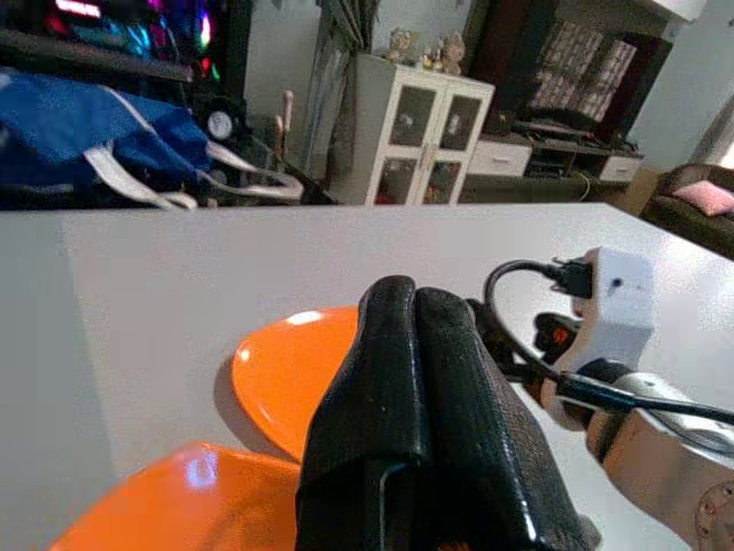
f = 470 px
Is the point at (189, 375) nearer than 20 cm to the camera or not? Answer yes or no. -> No.
